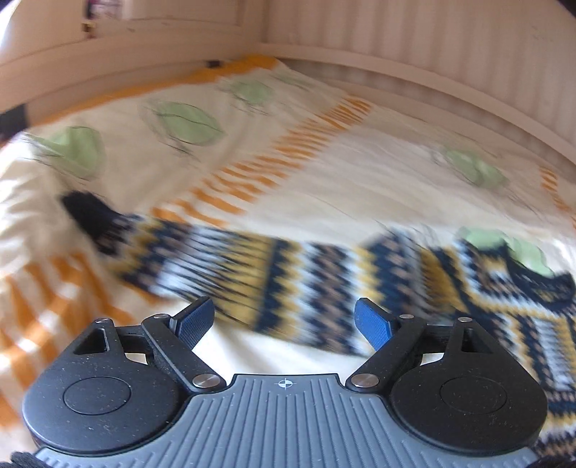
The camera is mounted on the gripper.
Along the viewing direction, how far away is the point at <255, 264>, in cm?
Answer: Its depth is about 24.9 cm.
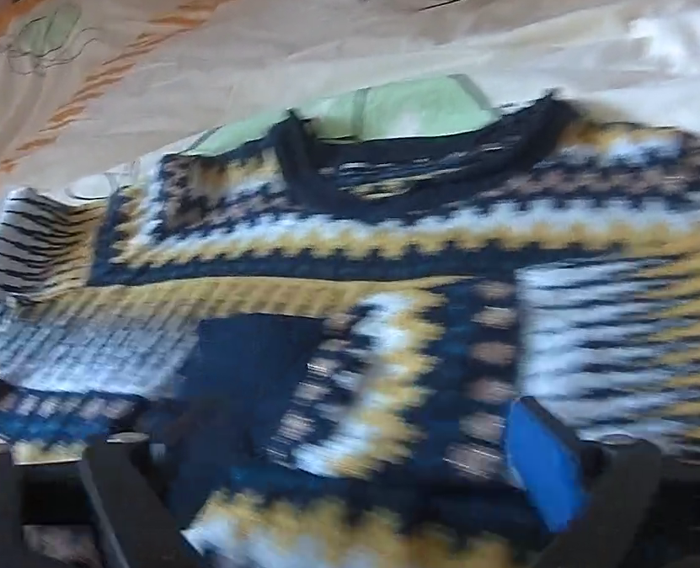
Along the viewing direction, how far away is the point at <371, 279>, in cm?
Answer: Its depth is about 28.1 cm.
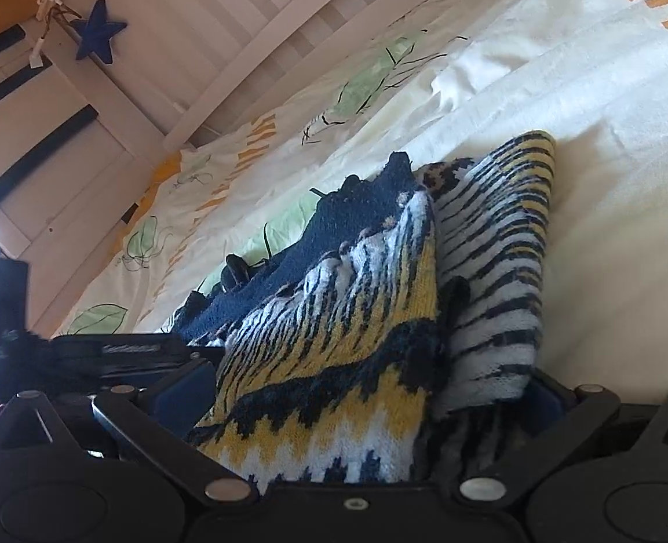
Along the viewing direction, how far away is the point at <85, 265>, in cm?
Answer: Its depth is about 115.8 cm.
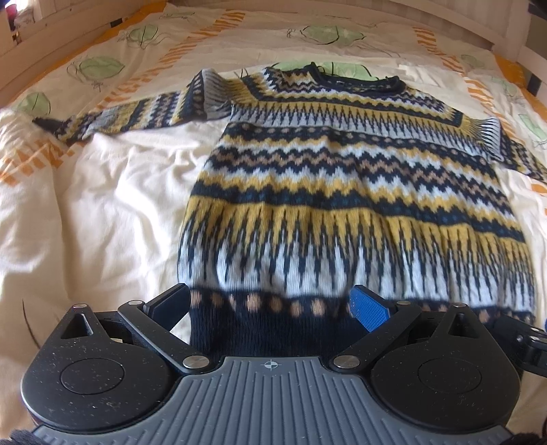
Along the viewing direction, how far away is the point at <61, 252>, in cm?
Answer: Its depth is about 18.9 cm.
